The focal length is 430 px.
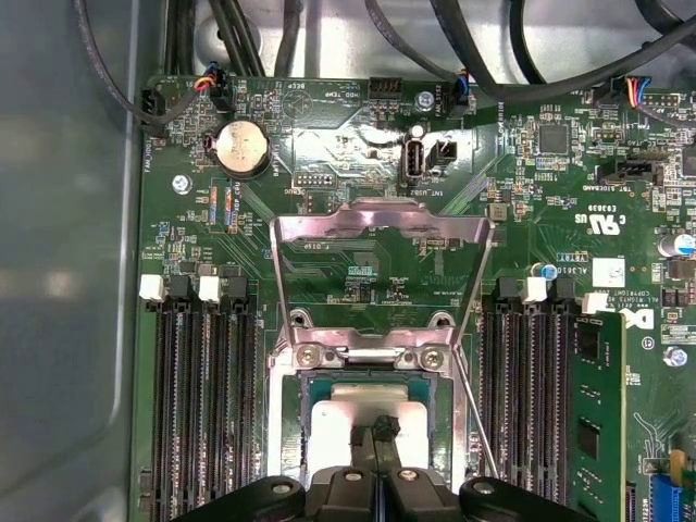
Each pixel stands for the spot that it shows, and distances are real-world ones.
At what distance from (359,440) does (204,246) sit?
0.305 ft

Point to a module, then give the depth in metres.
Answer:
(593, 413), 0.148 metres

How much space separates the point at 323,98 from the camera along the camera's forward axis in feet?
0.562

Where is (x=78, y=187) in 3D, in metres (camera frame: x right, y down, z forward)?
(-0.083, -0.025, 0.132)

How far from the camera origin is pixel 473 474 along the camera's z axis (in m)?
0.165

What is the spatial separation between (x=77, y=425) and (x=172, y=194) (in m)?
0.088

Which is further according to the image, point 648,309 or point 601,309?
point 648,309

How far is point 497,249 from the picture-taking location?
6.70 inches

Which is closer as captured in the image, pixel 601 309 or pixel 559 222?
pixel 601 309

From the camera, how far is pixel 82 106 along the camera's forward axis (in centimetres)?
13.3

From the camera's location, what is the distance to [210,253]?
16.8 cm

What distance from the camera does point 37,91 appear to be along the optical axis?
0.113m

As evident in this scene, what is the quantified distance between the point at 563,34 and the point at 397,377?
165 millimetres

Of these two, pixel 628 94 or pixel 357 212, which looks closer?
pixel 357 212

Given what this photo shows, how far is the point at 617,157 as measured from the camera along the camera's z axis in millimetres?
172

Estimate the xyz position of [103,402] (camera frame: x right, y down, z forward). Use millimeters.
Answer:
(-85, 48, 150)

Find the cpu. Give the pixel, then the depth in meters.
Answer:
[338, 418], 0.158 meters

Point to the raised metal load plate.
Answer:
(381, 233)

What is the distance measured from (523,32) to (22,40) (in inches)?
6.84

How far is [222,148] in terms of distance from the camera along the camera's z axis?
0.539ft
